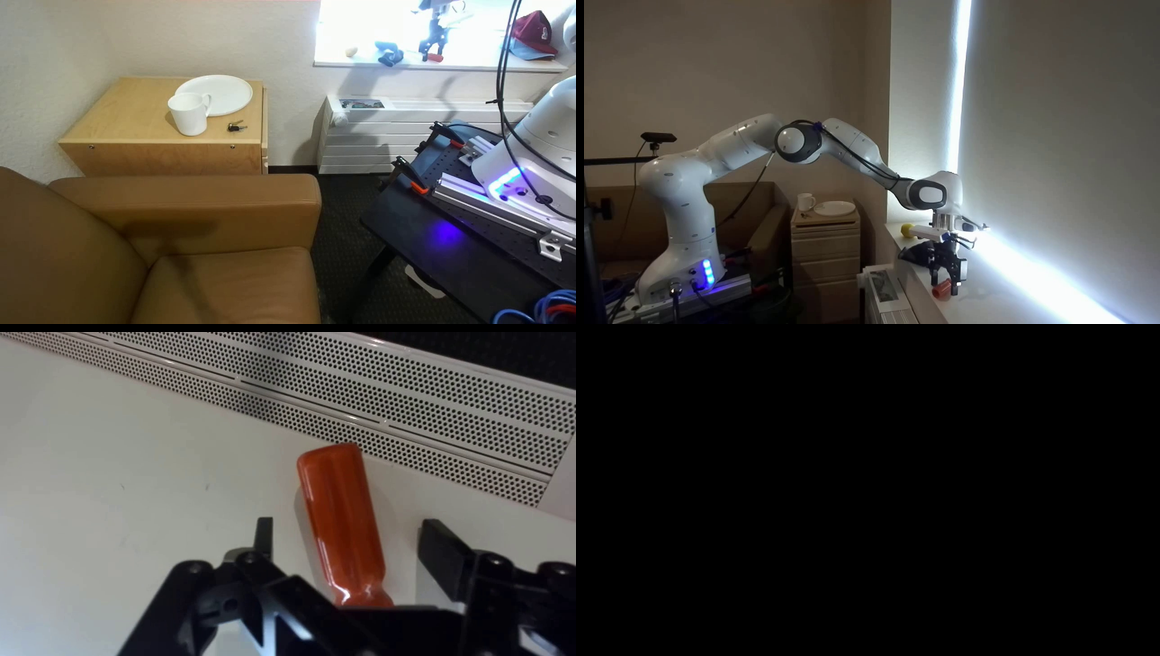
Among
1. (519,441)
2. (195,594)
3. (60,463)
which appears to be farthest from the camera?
(519,441)

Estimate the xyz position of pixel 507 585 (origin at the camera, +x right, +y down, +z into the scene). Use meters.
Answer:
(0.064, 0.026, 0.097)

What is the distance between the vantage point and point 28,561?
210mm

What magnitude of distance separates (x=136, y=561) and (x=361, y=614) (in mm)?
148

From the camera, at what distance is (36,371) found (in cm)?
19.1

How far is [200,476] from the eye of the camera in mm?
177

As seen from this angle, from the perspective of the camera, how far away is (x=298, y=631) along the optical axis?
82 mm

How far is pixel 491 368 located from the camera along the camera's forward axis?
28.5cm

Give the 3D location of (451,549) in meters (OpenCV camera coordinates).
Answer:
(0.067, 0.022, 0.136)

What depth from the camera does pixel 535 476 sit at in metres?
0.29

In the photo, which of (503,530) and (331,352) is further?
(331,352)

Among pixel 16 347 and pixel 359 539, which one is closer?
pixel 359 539

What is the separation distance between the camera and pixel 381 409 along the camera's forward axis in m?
0.31

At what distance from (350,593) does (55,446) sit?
186 mm

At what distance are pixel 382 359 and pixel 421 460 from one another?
0.330 feet

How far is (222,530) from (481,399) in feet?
0.83

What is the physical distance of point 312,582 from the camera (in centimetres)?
17.0

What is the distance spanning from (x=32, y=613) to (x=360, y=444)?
0.945 feet

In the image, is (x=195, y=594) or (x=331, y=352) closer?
(x=195, y=594)

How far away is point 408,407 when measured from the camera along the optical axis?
0.31m

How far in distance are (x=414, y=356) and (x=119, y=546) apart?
28.1cm

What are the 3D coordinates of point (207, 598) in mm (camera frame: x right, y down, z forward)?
(-27, 34, 109)

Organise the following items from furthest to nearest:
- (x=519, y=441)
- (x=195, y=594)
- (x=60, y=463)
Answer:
(x=519, y=441) → (x=60, y=463) → (x=195, y=594)
